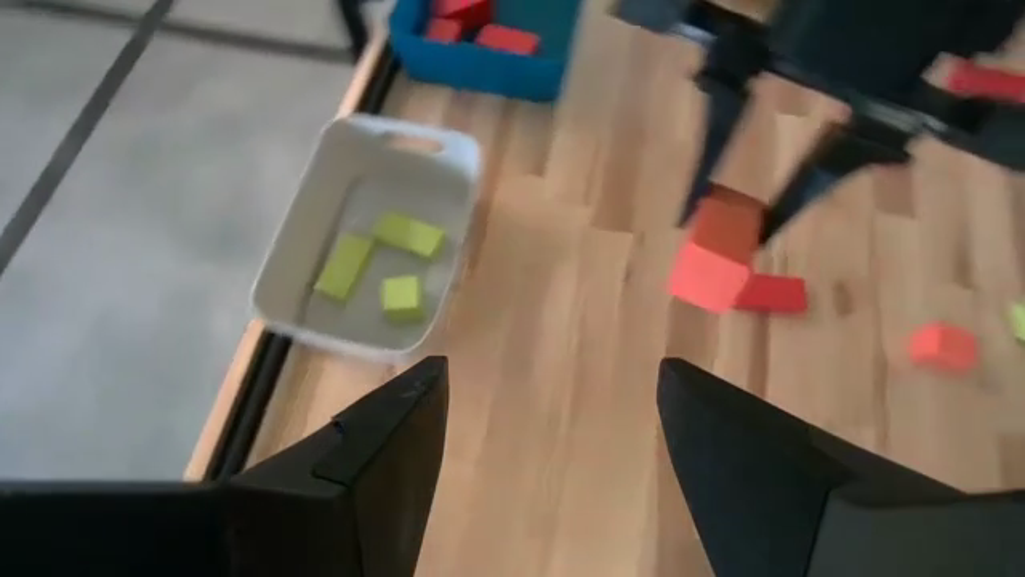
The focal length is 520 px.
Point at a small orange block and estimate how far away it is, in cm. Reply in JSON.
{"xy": [945, 350], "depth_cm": 41.2}
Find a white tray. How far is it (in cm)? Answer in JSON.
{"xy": [369, 177], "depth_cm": 50.3}
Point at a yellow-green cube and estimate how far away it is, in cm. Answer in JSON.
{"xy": [349, 255], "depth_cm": 46.4}
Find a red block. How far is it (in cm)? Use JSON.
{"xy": [524, 39], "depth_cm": 56.0}
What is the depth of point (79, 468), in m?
1.227
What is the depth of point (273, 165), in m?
1.520
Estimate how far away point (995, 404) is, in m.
0.424
